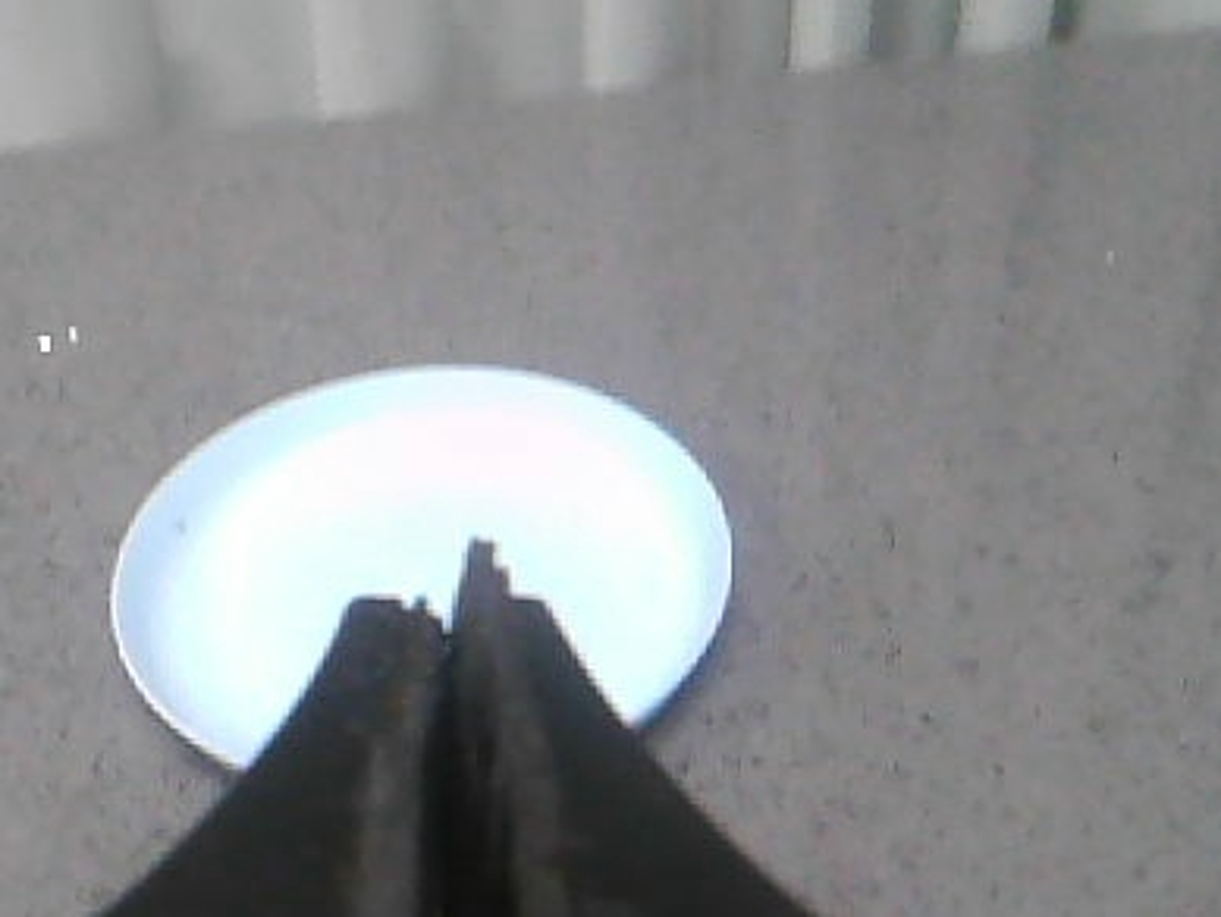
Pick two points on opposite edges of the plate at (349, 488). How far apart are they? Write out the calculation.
Actual size ~ 18.5 cm
Opposite edges: (115, 589), (726, 522)
Size in the image = sqrt((726 - 115)**2 + (589 - 522)**2) = 615 px
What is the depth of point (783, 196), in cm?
65.8
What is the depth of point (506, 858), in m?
0.09
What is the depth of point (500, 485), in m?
0.52
